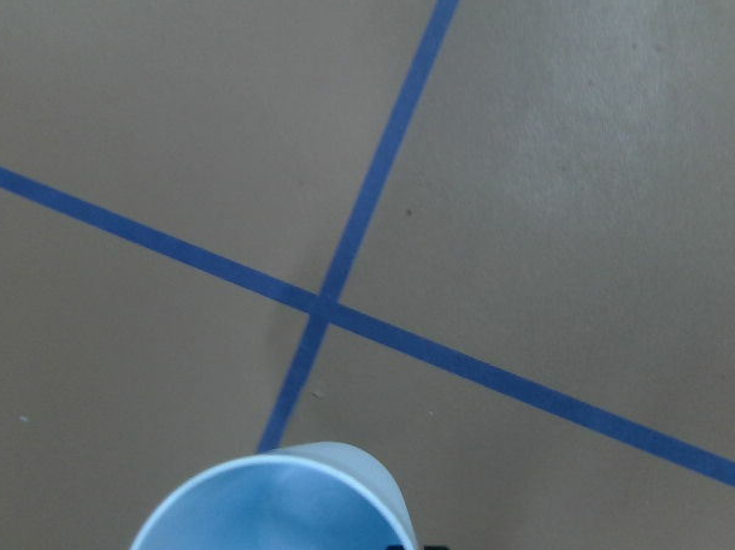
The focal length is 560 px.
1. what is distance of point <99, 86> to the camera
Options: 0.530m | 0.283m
0.283m
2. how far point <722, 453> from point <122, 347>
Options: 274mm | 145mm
274mm
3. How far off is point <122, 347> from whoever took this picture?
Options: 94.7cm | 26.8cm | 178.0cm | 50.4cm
26.8cm
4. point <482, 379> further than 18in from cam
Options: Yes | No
No
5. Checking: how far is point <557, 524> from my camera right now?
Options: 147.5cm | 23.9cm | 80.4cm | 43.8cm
23.9cm
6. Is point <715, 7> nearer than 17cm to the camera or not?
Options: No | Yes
No
